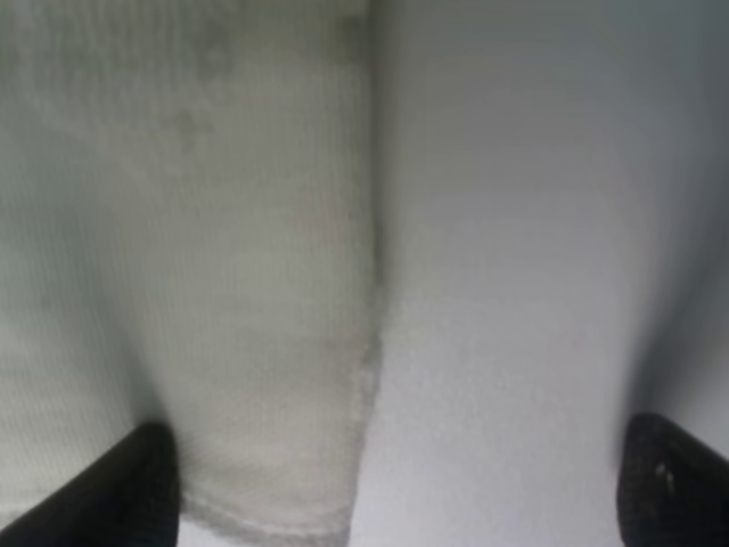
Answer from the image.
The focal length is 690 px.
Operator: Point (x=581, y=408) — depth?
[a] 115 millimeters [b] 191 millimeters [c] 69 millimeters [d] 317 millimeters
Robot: [a] 115 millimeters
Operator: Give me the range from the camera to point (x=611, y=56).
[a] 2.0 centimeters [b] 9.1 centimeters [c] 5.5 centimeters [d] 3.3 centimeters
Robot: [b] 9.1 centimeters
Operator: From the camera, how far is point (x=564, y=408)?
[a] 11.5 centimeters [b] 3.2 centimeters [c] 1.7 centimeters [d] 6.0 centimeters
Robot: [a] 11.5 centimeters
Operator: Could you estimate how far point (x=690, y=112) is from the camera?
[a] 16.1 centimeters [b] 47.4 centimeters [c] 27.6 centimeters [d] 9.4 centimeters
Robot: [d] 9.4 centimeters
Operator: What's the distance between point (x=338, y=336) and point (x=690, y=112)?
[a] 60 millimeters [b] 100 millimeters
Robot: [a] 60 millimeters
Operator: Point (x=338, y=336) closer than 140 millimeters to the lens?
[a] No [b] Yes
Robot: [b] Yes
